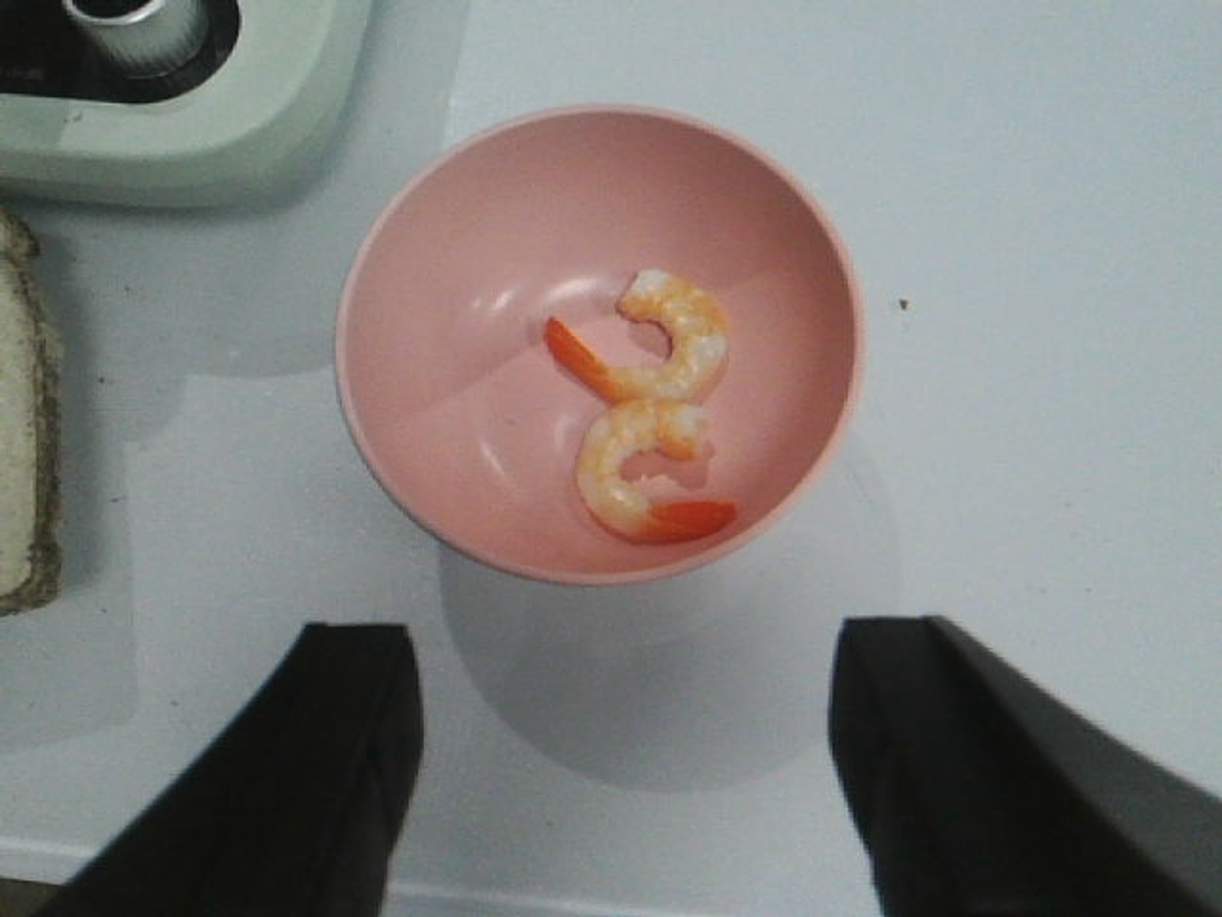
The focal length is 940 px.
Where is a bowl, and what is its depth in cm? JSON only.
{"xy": [531, 220], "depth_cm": 28.1}
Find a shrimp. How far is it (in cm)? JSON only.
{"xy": [642, 425], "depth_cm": 27.5}
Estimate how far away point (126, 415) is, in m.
0.301
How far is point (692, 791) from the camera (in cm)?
25.8
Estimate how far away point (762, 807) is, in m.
0.256
